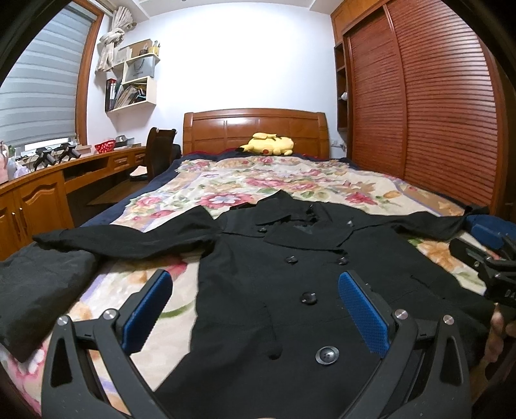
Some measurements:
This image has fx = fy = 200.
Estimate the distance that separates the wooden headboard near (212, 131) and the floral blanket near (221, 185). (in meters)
Approx. 1.08 meters
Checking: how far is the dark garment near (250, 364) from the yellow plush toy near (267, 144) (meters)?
Approx. 1.64 meters
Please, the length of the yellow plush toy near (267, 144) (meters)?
Approx. 0.38 meters
